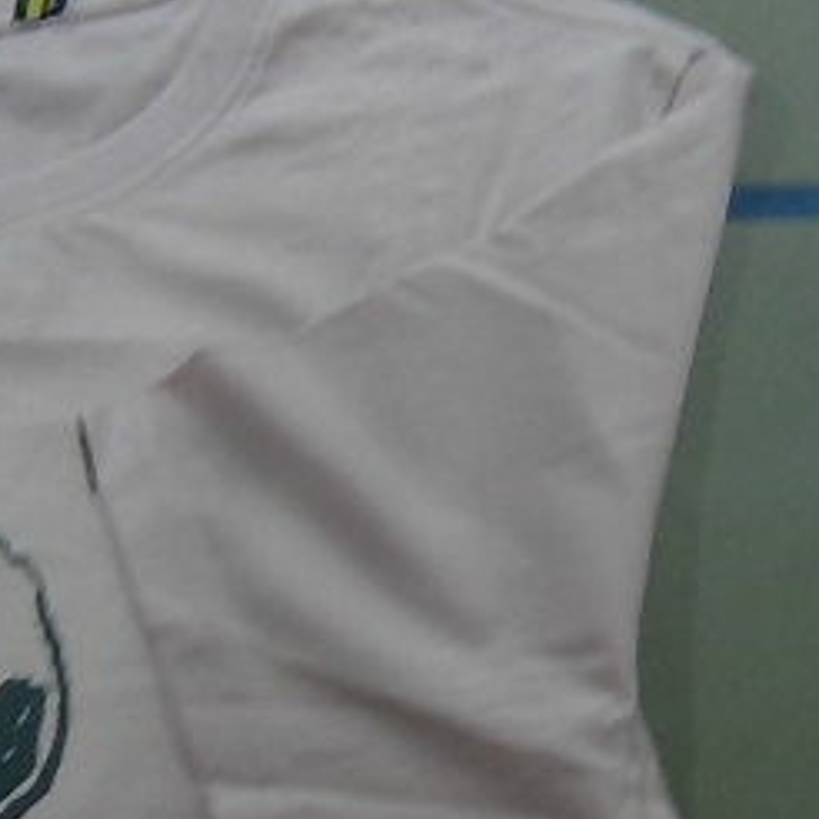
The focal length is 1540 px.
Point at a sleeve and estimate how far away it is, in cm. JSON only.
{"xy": [384, 514], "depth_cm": 37.8}
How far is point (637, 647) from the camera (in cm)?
35.7
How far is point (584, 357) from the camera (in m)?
0.38
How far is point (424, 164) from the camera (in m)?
0.41
